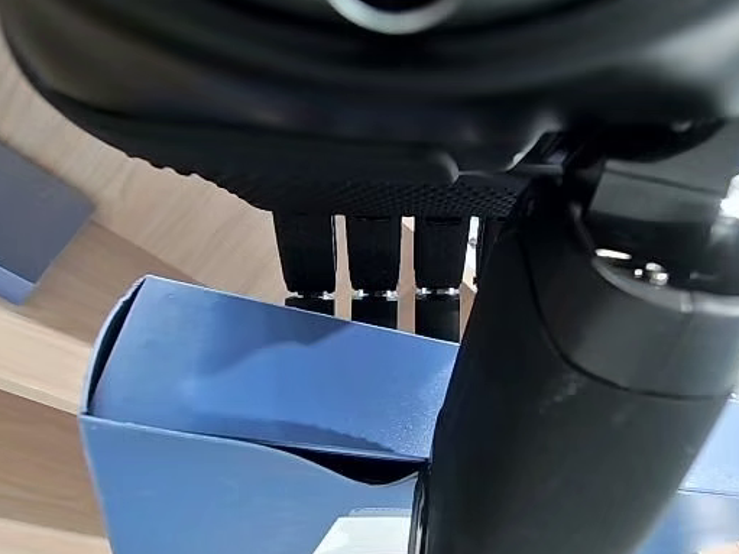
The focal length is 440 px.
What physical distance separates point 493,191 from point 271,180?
1.83 inches

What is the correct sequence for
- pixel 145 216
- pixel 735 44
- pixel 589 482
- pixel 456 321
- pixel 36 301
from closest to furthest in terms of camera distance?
pixel 735 44 < pixel 589 482 < pixel 456 321 < pixel 36 301 < pixel 145 216

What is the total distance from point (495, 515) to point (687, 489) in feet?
0.329

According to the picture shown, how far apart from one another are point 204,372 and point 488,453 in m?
0.066

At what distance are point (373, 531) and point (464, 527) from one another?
57mm

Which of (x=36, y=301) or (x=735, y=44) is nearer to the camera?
(x=735, y=44)

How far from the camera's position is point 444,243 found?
0.138 metres

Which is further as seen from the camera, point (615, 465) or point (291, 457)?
point (291, 457)

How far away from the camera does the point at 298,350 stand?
111mm

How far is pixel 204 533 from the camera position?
0.411ft

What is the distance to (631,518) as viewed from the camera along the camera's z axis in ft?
0.214

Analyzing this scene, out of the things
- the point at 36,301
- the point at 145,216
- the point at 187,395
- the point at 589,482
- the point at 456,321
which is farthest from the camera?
the point at 145,216

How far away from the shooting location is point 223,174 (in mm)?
69

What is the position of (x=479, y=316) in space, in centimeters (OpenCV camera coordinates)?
(1.7, 0.6, 6.8)

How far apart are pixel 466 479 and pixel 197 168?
2.58 inches

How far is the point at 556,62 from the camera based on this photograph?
4.4cm

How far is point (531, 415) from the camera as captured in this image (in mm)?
61

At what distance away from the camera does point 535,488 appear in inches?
2.60

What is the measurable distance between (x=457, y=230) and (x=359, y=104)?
8.4 centimetres

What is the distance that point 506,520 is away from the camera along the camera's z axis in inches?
2.81

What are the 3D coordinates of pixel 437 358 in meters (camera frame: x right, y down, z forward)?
(0.018, 0.022, 0.115)

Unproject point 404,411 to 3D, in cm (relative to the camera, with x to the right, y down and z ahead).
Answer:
(0.9, 3.3, 10.5)
